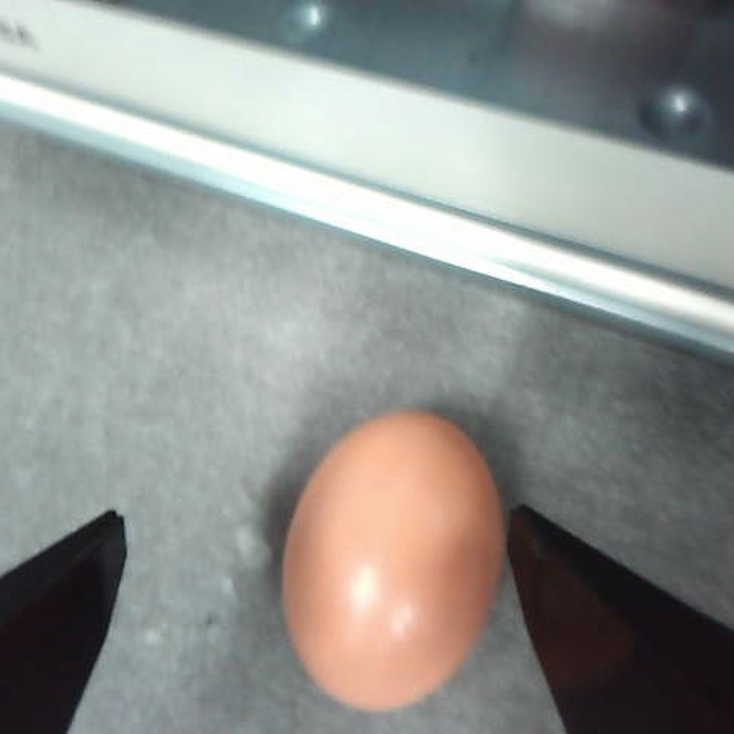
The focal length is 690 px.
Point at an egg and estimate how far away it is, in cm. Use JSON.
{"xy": [395, 554], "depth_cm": 13.2}
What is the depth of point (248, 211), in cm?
20.5
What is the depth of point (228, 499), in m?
0.175
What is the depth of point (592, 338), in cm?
17.7
